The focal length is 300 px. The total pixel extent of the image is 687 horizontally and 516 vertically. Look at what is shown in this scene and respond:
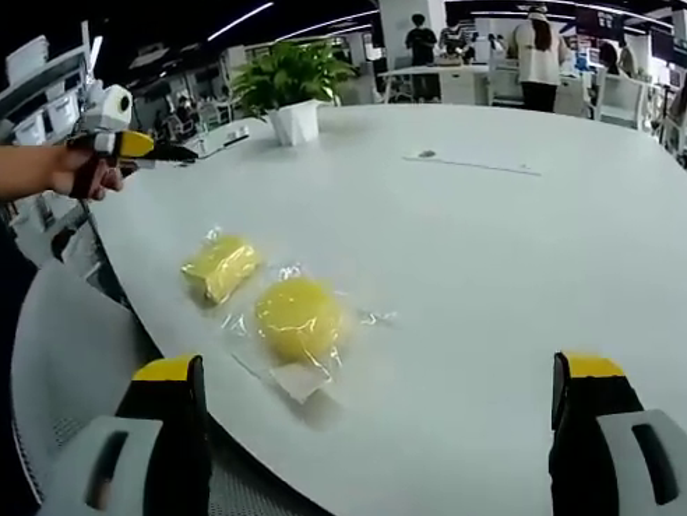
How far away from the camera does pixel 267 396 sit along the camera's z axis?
0.780 ft

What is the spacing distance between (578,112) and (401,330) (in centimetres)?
307.1

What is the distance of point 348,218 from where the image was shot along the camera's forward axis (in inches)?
17.35

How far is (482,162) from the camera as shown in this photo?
20.02 inches

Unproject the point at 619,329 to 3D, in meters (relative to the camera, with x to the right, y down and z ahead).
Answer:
(0.259, 0.079, 0.183)

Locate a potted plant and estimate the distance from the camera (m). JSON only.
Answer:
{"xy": [291, 73], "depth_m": 0.699}

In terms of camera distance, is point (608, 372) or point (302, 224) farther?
point (302, 224)

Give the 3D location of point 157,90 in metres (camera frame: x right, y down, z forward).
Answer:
(-4.137, -3.361, 4.593)

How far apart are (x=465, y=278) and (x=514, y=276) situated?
0.182 ft

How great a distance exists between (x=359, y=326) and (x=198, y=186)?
68.2 cm

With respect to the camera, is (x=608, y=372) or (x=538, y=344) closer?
(x=608, y=372)

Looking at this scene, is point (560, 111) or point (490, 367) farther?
point (560, 111)

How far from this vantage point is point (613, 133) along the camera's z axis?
1.798 feet

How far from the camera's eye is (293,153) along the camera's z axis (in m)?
0.781

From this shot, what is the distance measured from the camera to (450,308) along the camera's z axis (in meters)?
0.272

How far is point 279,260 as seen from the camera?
394 millimetres

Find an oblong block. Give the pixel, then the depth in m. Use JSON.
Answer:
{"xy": [221, 264], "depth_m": 0.351}

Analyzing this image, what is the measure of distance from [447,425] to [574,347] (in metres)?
0.134

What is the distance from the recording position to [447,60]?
121.67 inches

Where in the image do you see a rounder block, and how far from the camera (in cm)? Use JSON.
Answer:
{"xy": [298, 316], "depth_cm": 25.1}

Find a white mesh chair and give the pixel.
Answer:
[70, 361]
